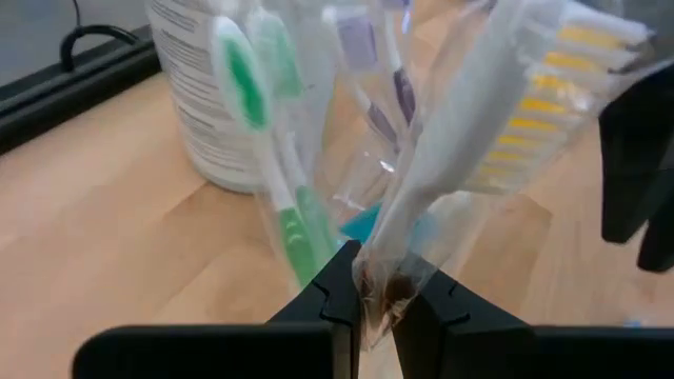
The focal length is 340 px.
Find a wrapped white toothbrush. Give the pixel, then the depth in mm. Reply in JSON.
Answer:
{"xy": [495, 117], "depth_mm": 59}

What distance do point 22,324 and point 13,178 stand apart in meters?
0.102

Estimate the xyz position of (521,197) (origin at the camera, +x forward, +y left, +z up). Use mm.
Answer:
(299, -160, -4)

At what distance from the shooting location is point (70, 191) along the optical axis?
0.748 ft

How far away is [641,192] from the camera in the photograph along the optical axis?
0.521 ft

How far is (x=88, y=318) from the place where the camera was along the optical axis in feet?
0.629

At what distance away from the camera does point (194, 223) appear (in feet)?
0.761

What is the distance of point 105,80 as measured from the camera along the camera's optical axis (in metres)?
0.264

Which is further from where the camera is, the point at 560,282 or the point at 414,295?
the point at 560,282

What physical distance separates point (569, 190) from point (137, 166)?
367 mm

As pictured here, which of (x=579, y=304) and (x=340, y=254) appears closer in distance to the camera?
(x=340, y=254)

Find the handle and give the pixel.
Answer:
(379,276)

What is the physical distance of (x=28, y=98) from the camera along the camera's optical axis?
0.236 m

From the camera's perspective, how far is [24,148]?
9.36 inches

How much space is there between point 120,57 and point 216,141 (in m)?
0.155

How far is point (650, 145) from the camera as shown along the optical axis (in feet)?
0.547

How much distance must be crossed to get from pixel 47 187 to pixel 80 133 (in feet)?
0.160

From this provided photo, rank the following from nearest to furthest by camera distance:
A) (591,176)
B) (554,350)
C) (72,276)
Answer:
1. (554,350)
2. (72,276)
3. (591,176)

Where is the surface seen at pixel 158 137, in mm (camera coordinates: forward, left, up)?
(263, 140, 43)
